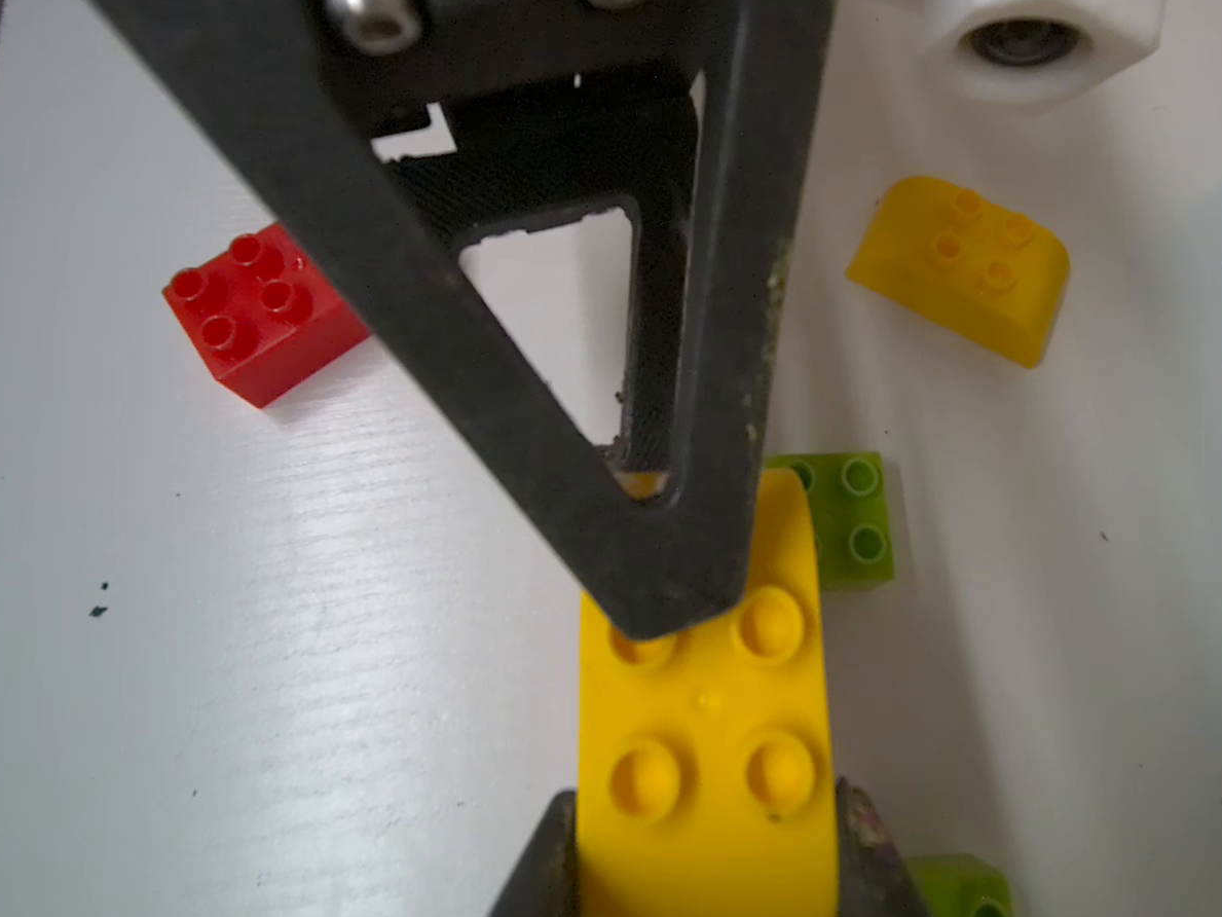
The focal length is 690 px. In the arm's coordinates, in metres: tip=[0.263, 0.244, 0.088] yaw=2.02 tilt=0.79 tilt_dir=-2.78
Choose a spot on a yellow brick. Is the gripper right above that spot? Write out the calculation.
Yellow brick: pixel (705, 730)
Going straight down, the gripper lands at: (715, 841)
Error right in the image ≈ -0.002 m
Error up in the image ≈ 0.013 m
Image right, in the arm's axes = (cos(yaw), sin(yaw)) = (cos(2.02), sin(2.02)) = (-0.434, 0.901)
Image up, in the arm's axes = (-sin(yaw), cos(yaw)) = (-0.901, -0.434)
Move = error right * image right + error up * image up = -0.002 * (-0.434, 0.901) + 0.013 * (-0.901, -0.434) = (-0.011, -0.007) m
Target = tip + move = (0.263, 0.244) + (-0.011, -0.007) = (0.252, 0.237) m
Length of the move = sqrt((-0.011)^2 + (-0.007)^2) = 0.013 m
Lined up (within 0.02 m)? 0.013 < 0.02, so yes
